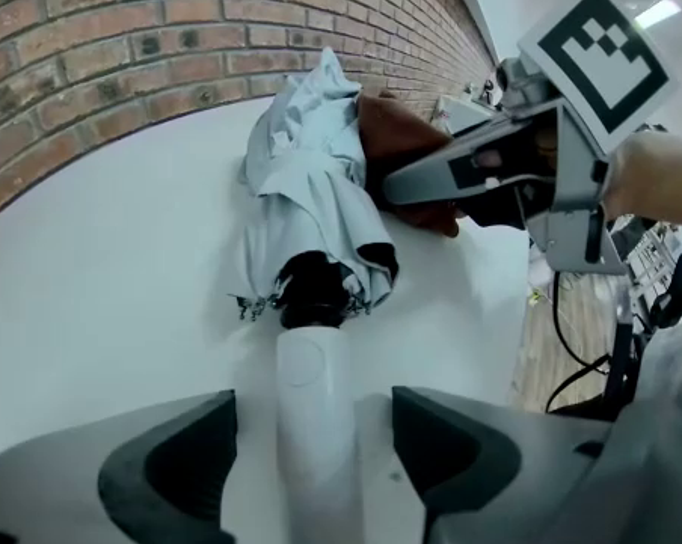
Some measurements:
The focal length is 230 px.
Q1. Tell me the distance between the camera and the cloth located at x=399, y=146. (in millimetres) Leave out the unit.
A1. 149

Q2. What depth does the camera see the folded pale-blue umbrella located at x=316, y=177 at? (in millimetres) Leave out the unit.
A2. 101

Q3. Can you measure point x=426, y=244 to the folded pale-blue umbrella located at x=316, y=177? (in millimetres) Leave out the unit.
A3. 128

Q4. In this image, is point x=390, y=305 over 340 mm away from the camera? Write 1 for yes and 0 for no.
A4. 0

